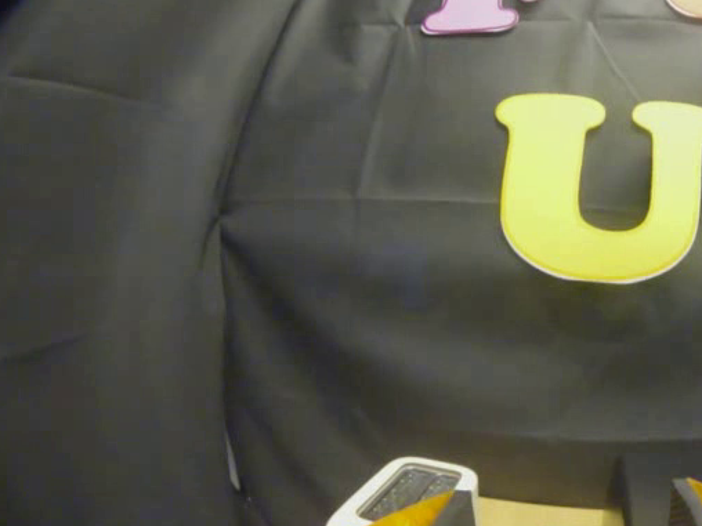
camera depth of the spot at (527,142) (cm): 62
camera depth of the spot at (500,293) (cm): 63
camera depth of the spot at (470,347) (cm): 65
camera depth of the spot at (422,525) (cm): 11
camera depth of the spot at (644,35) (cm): 54
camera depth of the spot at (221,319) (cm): 84
